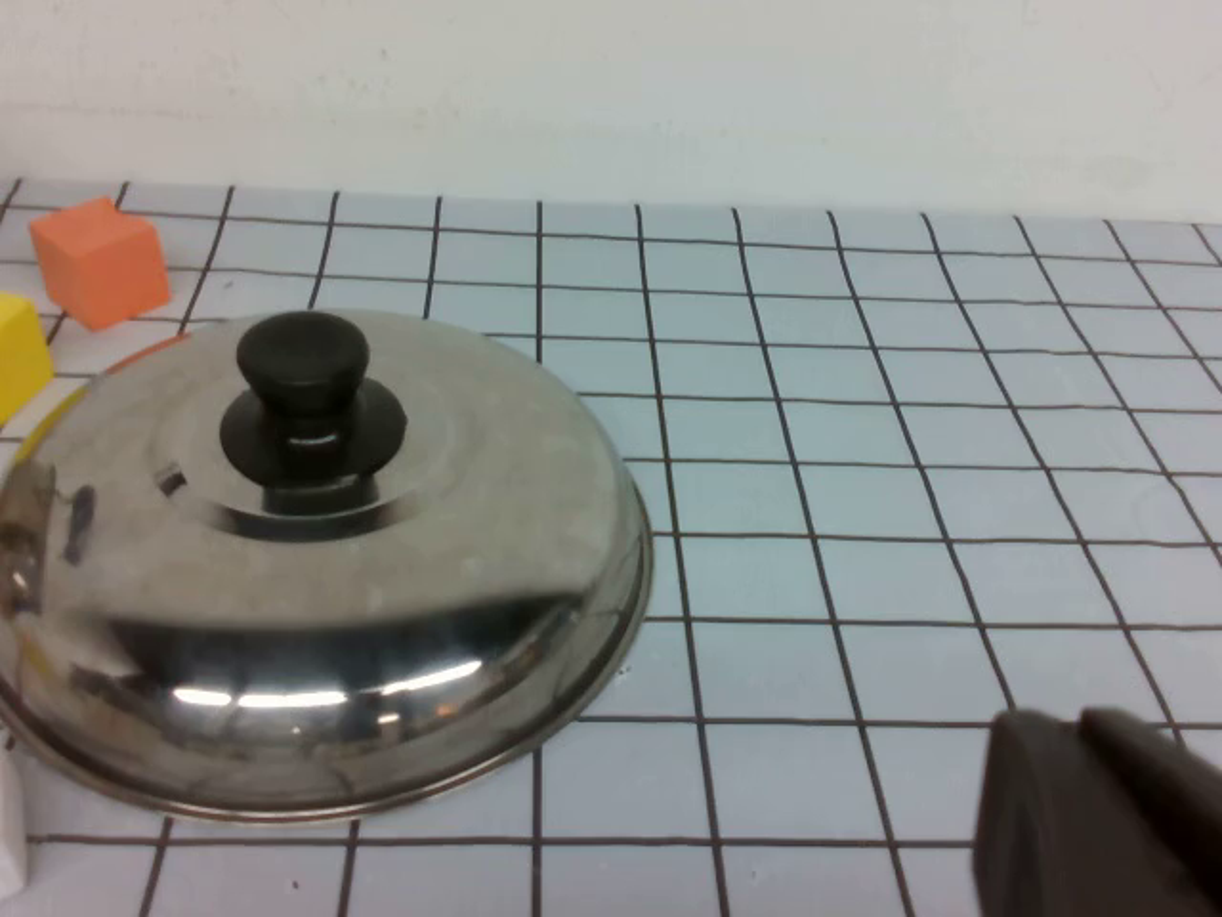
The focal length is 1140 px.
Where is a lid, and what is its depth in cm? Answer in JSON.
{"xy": [308, 554], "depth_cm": 31.8}
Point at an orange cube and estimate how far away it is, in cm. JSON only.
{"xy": [100, 264], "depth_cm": 45.8}
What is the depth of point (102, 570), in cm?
31.0
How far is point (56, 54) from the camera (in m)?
0.516
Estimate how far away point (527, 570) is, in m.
0.332
